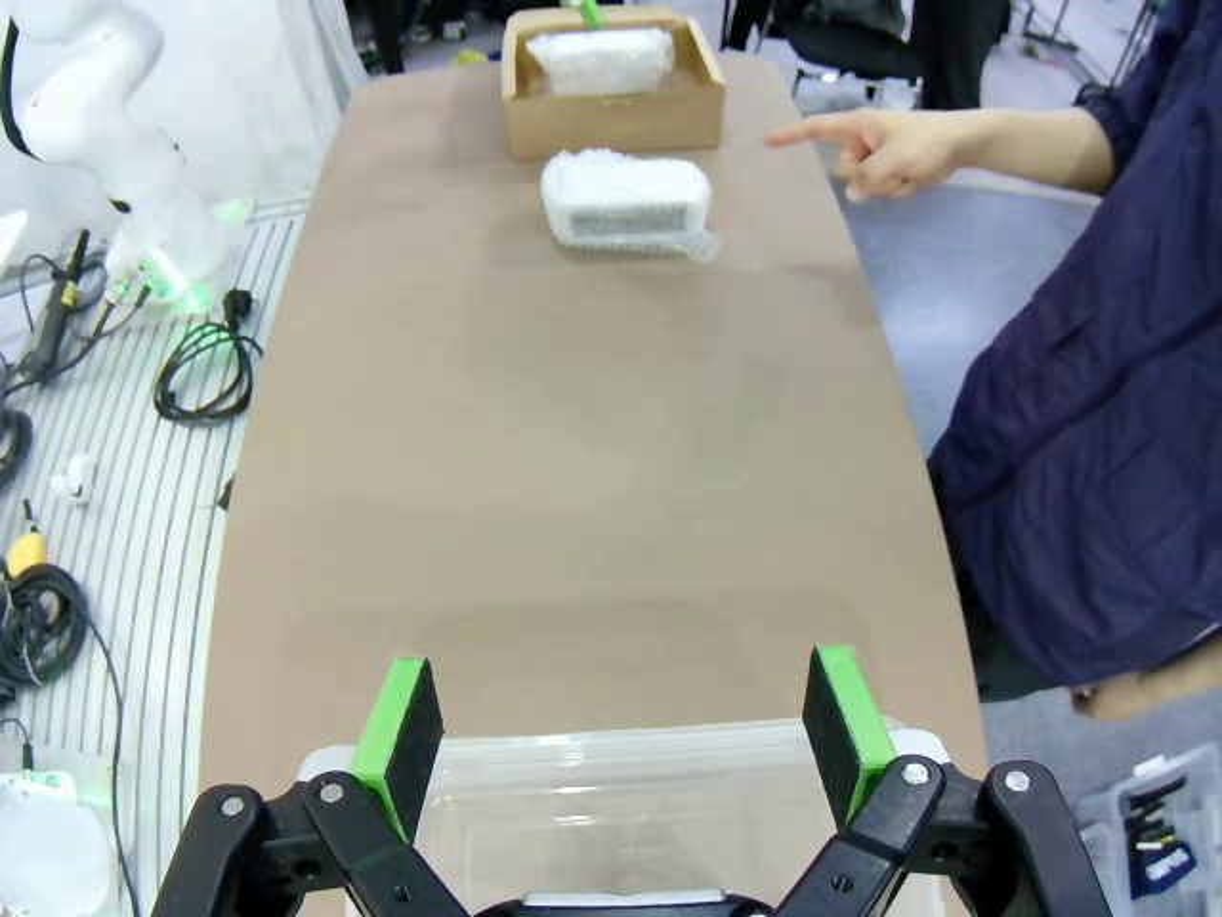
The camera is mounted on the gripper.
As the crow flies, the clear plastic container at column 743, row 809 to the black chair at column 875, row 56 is 215.8 cm.
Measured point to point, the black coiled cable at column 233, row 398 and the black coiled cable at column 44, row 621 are 36.4 cm apart.
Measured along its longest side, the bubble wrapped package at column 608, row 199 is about 15.1 cm.
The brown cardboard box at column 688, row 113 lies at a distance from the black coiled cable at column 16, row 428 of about 98.2 cm.
